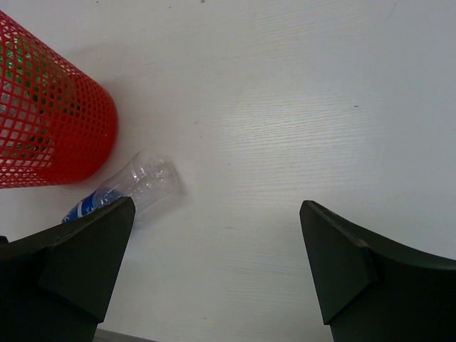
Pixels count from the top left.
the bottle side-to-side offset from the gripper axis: left 9.5 centimetres
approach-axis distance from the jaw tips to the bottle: 13.5 centimetres
